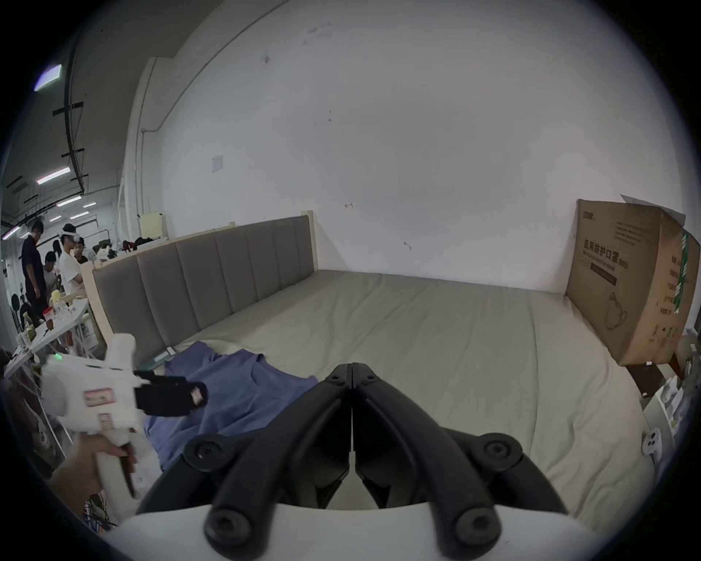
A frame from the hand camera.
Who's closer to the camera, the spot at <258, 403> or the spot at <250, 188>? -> the spot at <258, 403>
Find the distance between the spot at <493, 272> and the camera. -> ~34 inches
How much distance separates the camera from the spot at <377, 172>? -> ~39 inches
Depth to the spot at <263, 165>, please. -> ~51 inches
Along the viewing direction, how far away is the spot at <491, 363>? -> ~17 inches
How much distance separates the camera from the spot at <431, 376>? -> ~17 inches
